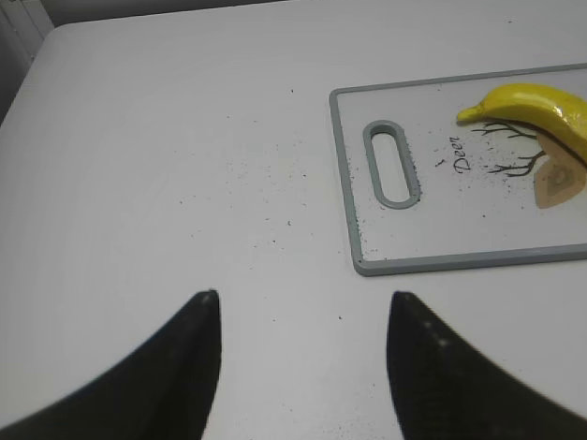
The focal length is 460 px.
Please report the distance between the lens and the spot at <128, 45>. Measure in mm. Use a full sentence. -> The spot at <128, 45> lies at roughly 589 mm from the camera.
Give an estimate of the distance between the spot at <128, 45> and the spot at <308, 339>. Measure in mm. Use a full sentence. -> The spot at <128, 45> and the spot at <308, 339> are 455 mm apart.
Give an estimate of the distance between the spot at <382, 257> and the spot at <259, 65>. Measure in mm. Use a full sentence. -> The direct distance between the spot at <382, 257> and the spot at <259, 65> works out to 297 mm.
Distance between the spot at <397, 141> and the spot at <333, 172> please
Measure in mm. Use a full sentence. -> The estimated distance from the spot at <333, 172> to the spot at <397, 141> is 70 mm.
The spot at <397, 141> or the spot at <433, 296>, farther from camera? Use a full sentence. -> Between the spot at <433, 296> and the spot at <397, 141>, the one that lies farther from the camera is the spot at <397, 141>.
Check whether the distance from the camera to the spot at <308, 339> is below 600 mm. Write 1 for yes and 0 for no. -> 1
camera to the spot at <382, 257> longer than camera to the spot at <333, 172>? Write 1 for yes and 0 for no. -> 0
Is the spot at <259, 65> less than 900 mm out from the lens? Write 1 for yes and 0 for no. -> 1
